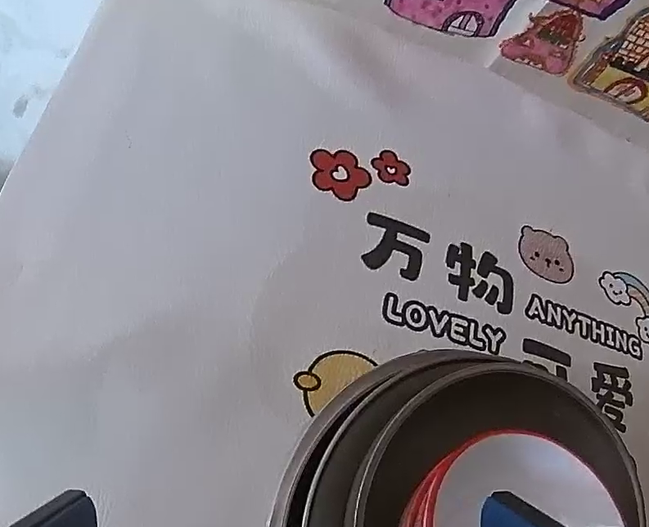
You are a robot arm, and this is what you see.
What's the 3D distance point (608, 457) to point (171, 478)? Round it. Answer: 0.17 metres
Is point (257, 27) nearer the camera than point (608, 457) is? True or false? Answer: false
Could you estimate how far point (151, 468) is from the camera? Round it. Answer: 0.22 metres
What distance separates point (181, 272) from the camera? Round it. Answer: 0.26 metres
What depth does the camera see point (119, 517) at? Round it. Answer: 0.21 metres
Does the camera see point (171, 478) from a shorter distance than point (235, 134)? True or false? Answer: true
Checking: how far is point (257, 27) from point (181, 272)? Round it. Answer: 0.16 metres
